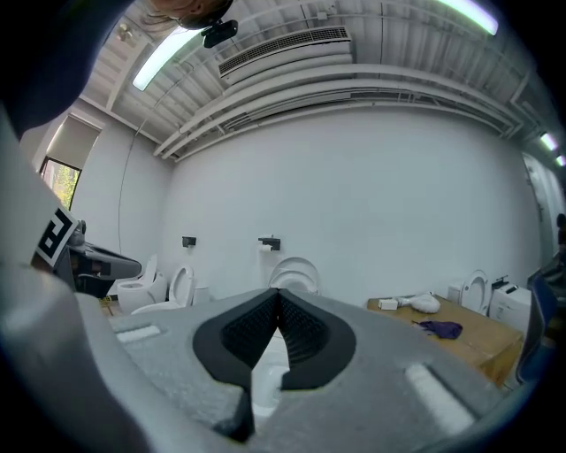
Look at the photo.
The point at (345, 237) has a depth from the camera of 0.959 meters.
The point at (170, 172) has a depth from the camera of 2.071 meters.
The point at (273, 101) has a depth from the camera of 1.097 meters.
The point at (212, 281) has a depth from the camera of 1.320 meters.
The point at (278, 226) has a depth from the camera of 1.164 meters.
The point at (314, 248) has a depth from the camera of 1.029 meters.
